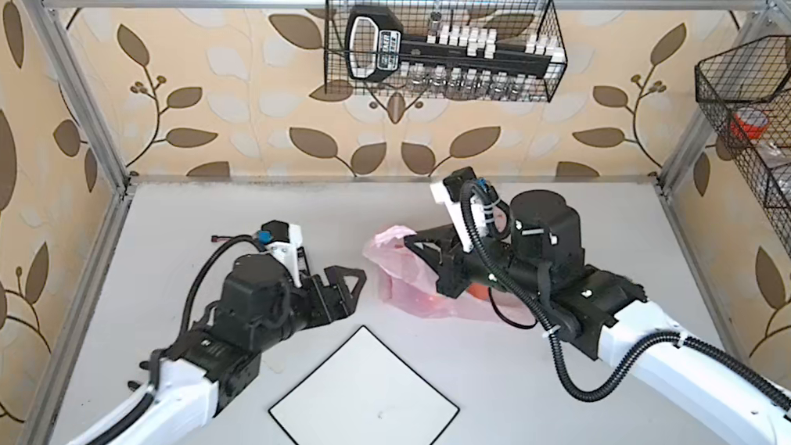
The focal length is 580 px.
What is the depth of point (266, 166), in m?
1.246
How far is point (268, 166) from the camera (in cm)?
124.8
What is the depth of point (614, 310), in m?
0.561
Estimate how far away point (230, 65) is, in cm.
105.6
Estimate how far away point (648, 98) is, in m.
1.102
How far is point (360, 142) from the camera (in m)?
1.196
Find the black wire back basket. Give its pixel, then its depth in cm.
(401, 34), 84.0 cm
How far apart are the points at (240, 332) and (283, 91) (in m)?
0.604
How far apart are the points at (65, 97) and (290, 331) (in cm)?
70.4
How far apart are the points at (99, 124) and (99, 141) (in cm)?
4.6
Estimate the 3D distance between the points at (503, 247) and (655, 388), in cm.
21.3
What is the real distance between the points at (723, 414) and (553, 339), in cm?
15.3
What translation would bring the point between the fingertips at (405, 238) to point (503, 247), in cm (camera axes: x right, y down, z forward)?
10.5, 1.0, -9.6
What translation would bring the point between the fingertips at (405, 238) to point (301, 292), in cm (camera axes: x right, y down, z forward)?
-13.4, 6.7, -3.1
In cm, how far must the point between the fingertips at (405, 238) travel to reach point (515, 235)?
18.5
